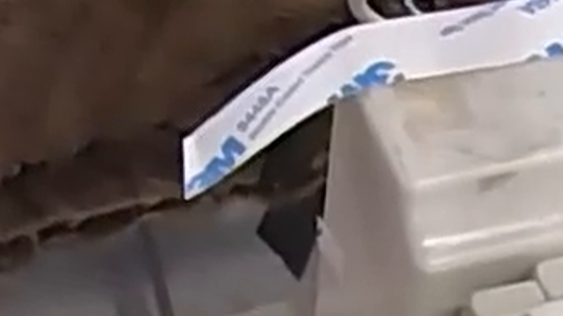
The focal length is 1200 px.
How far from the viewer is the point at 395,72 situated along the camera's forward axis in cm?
20.2

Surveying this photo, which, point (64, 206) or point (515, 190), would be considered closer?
point (515, 190)

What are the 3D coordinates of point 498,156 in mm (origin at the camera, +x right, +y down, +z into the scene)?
(34, 0, 192)

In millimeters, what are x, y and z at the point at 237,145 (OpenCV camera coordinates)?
(-8, -2, 208)

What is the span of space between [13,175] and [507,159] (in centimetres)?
31.6

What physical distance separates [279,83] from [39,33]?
30.4cm

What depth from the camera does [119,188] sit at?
1.609 feet

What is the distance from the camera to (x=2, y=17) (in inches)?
19.52

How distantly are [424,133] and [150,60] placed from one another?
314 mm

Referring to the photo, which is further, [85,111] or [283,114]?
[85,111]

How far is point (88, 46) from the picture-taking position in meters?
0.49

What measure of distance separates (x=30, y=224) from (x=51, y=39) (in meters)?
0.08

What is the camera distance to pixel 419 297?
195mm

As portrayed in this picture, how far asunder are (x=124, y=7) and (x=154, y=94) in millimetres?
43

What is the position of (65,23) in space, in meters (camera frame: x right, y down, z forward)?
(-0.091, -0.057, 0.500)

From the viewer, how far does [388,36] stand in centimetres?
20.8

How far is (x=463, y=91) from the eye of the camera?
0.661 ft

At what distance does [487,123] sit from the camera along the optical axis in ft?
0.65

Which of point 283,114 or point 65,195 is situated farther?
point 65,195

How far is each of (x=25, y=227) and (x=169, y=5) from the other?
113 mm

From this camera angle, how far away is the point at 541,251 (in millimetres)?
193
